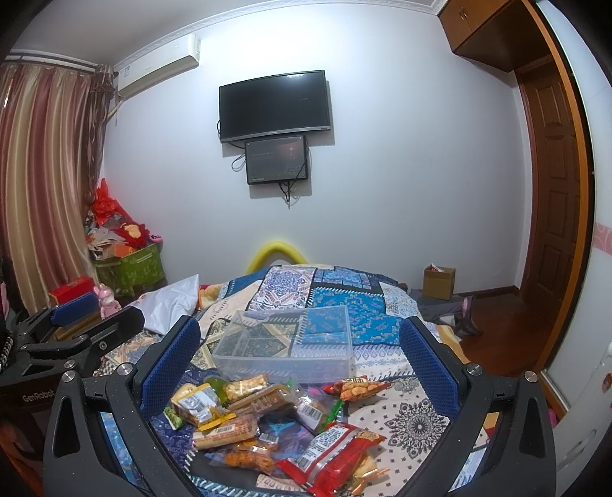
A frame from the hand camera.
Can you tell if the spot at (239, 147) is closer to the camera than the spot at (405, 421)? Write 1 for yes and 0 for no. Answer: 0
camera to the spot at (336, 318) distance pls
Tell me briefly. Answer: Roughly 0.52 metres from the viewpoint.
In the actual world, the spot at (213, 390) is how far from the spot at (442, 256)? Tell me briefly. Answer: Straight line: 1.68 metres.
